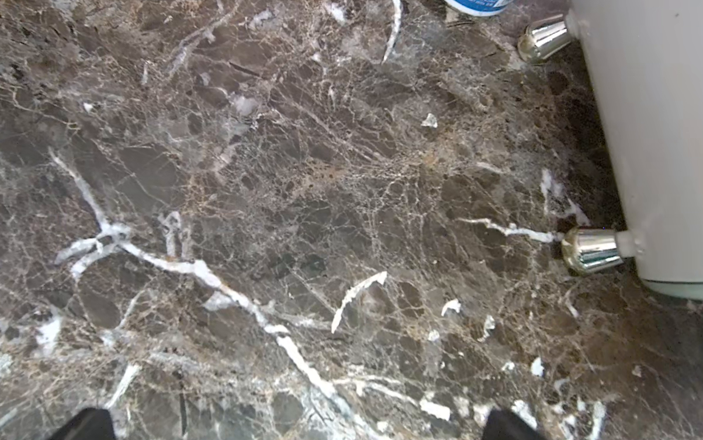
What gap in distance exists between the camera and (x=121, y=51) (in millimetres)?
187

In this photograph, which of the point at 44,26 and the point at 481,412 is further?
the point at 481,412

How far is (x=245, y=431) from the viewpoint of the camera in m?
0.184

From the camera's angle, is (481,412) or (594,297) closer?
(481,412)

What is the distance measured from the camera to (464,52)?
0.858 ft

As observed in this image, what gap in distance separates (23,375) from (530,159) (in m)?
0.295

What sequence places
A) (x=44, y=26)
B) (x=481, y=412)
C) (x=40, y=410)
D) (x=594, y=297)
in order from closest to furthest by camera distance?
(x=40, y=410)
(x=44, y=26)
(x=481, y=412)
(x=594, y=297)

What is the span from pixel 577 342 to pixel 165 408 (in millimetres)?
234

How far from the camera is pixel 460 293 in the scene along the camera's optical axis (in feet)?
0.771

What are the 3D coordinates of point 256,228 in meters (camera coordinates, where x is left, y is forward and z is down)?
(0.050, 0.199, 0.004)

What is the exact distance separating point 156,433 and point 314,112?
0.170m

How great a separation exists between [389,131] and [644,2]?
119mm

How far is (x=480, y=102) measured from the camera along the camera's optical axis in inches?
10.24

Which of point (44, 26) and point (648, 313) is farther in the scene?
point (648, 313)

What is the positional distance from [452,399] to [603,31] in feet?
0.622

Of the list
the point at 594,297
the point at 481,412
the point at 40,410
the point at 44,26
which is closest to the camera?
the point at 40,410

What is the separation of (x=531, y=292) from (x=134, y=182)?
0.755ft

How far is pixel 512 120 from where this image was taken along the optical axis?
26.6cm

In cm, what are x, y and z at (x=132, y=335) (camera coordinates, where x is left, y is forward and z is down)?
(10.2, 17.2, 5.0)

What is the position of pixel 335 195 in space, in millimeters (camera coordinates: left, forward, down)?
(10, 217, -13)

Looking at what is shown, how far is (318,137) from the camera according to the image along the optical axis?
0.218 meters

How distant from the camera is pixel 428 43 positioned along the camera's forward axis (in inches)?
9.97

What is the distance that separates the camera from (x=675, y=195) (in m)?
0.186
